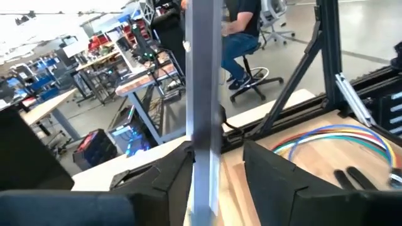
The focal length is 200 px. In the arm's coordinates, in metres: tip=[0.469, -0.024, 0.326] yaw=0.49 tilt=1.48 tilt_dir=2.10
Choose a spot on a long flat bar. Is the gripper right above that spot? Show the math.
Long flat bar: pixel (204, 113)
Where the gripper would land: (221, 150)
Gap right in the picture ≈ -0.001 m
Gap up in the picture ≈ 0.005 m
Picture right, in the arm's axes = (cos(yaw), sin(yaw)) = (cos(0.49), sin(0.49)) = (0.882, 0.471)
Picture up, in the arm's axes = (-sin(yaw), cos(yaw)) = (-0.471, 0.882)
Move = gap right × picture right + gap up × picture up = -0.001 × (0.882, 0.471) + 0.005 × (-0.471, 0.882) = (-0.003, 0.004) m
Goal = tip + move = (0.469, -0.024) + (-0.003, 0.004) = (0.466, -0.020) m
Length of the move = √((-0.003)² + 0.004²) = 0.005 m
Lined up (within 0.02 m)? 0.005 < 0.02, so yes
